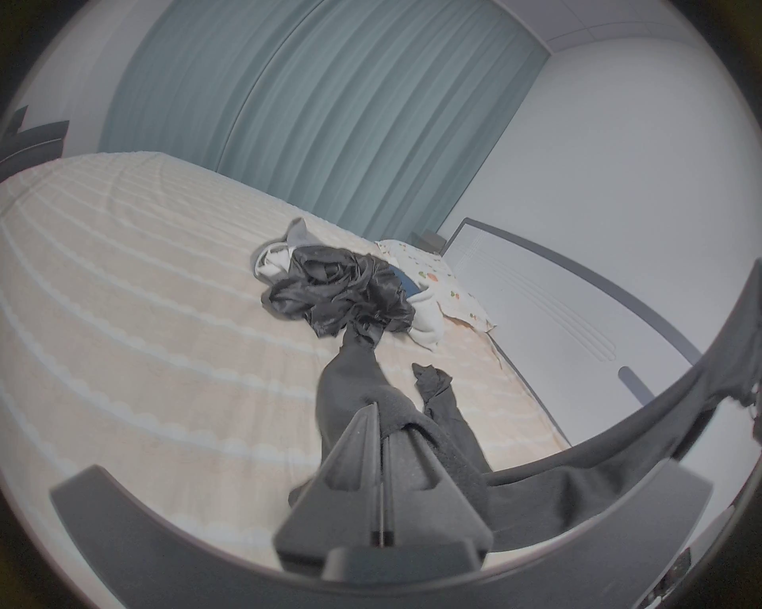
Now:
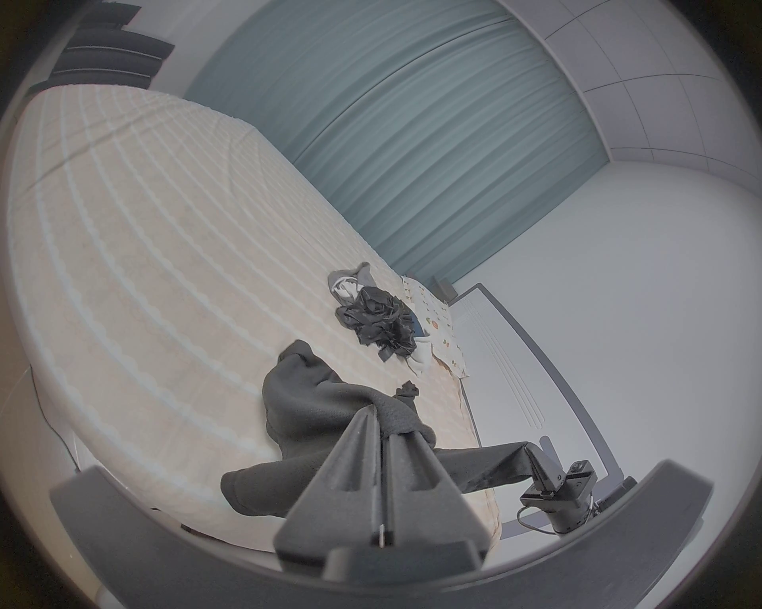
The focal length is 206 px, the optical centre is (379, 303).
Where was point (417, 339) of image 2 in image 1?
[412, 300]
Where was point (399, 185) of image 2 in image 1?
[337, 145]
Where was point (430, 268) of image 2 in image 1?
[406, 224]
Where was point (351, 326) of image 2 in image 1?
[295, 315]
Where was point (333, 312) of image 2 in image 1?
[259, 302]
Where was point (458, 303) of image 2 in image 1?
[450, 249]
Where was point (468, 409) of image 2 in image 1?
[511, 366]
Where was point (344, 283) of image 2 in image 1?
[270, 256]
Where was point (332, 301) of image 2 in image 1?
[256, 288]
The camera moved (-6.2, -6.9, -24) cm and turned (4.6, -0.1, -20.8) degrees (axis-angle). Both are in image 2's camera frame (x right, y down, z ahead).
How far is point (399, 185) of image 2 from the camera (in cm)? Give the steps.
In image 1: (337, 145)
Lens distortion: too large to triangulate
Depth ~ 148.0 cm
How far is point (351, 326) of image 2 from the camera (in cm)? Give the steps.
In image 1: (295, 315)
Lens distortion: small
Corrected for the turn = (295, 315) rotated by (-4.6, 0.1, 20.8) degrees = (293, 301)
Parallax in x = 293 - 351 = -58 px
Pixels from centre = 293 - 379 = -86 px
Depth = (focal length * move right - pixels from centre * move ahead) / parallax = (206 * (-6.2) - (-86) * (-24)) / (-58) = (-1277.2 - 2064) / (-58) = -3341.2 / (-58) = 57.6 cm
